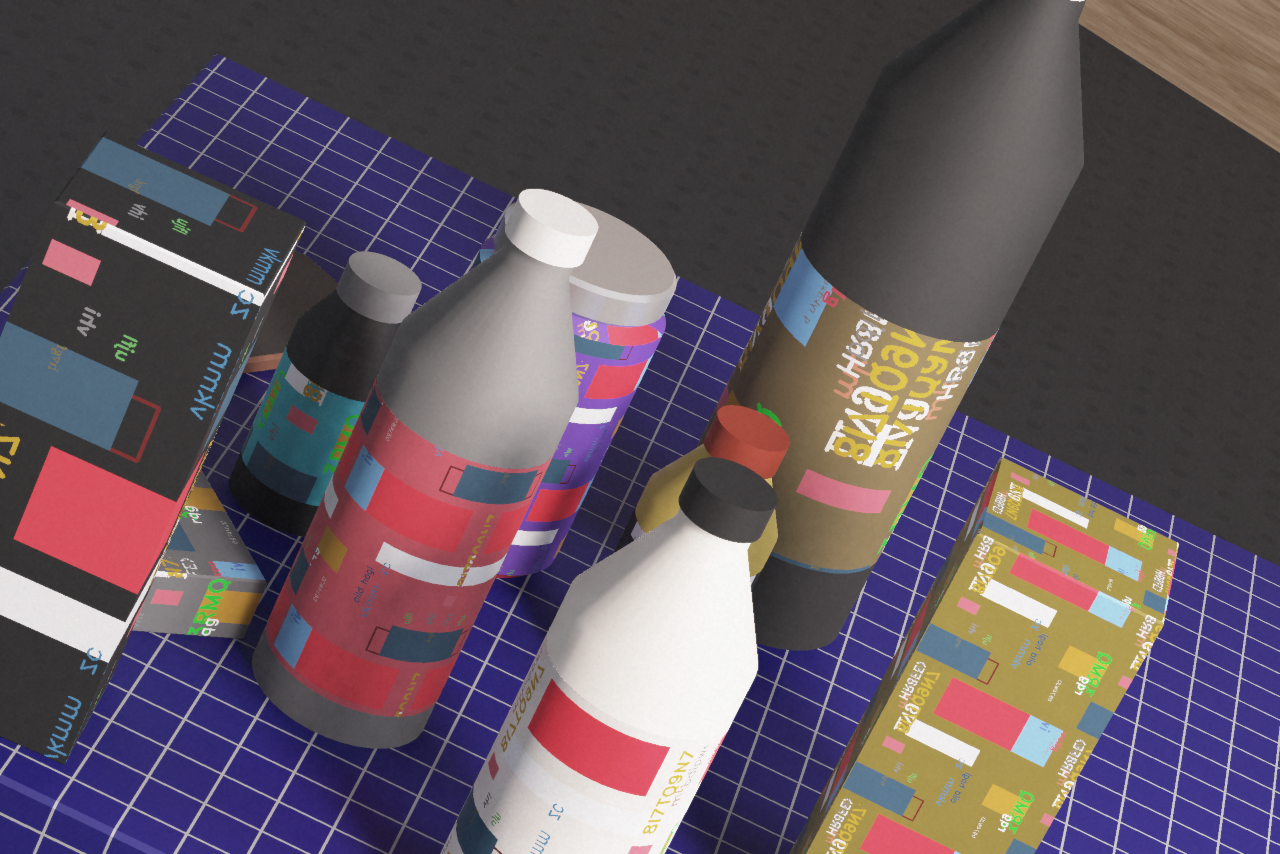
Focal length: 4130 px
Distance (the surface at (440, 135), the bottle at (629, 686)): 2.2 metres
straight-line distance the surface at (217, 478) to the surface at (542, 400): 0.2 metres
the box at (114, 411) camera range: 1.4 metres
